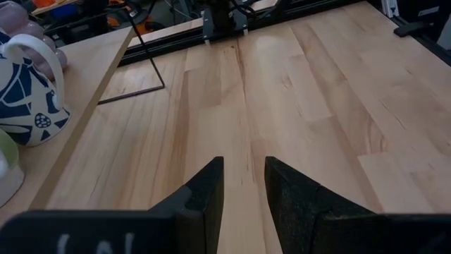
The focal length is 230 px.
For the handle near (22, 39) to line up with the gripper, a person would need to move it in this view to the right.
Considering only the image's vertical axis, the way the handle near (22, 39) lies from the mug near (35, 116) is up.
In order to be centred horizontally, the mug near (35, 116) would have to be shifted to the right.
